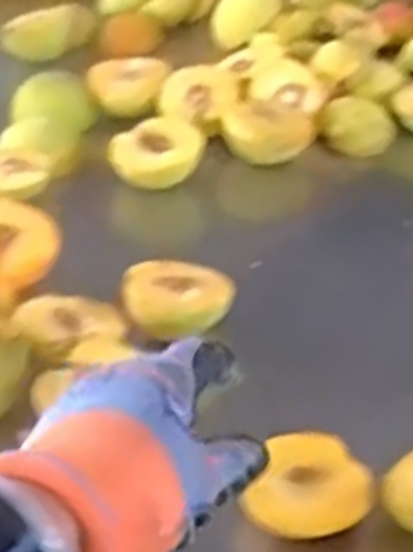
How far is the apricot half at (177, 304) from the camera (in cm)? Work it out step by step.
Opposite edges: (120, 296), (235, 296)
Real size ≈ 6.7 cm
Apparent size = 235 − 120 = 115 px
Focal length ≈ 1020 px
Depth = focal length × real size / apparent size = 1020 × 6.7 / 115 = 59.4 cm
